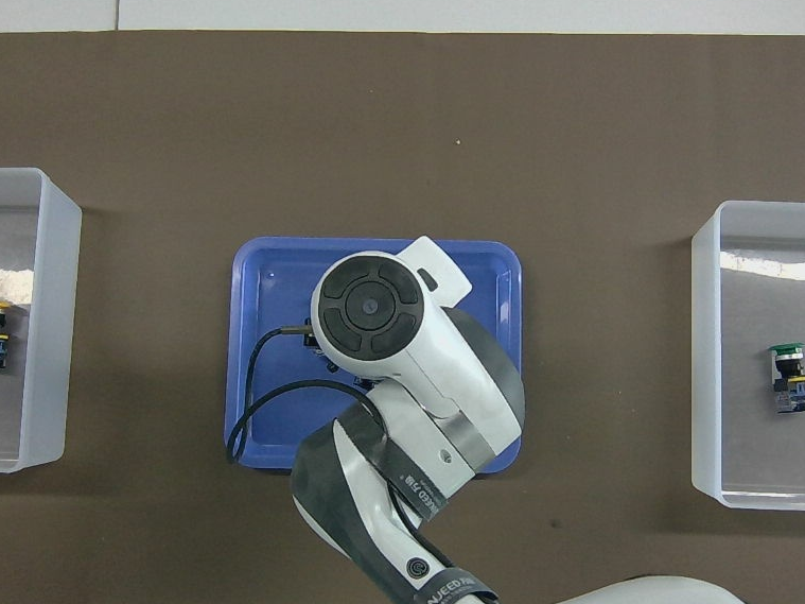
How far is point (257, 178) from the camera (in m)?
0.880
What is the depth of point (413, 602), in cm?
44.1
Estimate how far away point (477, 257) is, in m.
0.847
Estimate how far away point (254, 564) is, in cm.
83.1
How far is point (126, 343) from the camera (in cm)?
85.1
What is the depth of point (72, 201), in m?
0.857
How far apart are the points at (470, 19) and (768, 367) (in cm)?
55.3
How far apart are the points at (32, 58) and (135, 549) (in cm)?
60.6
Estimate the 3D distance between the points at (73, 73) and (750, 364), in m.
0.883
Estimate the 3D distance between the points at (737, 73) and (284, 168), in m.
0.565
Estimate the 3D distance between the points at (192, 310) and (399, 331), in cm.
47.8
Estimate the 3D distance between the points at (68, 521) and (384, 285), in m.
0.576
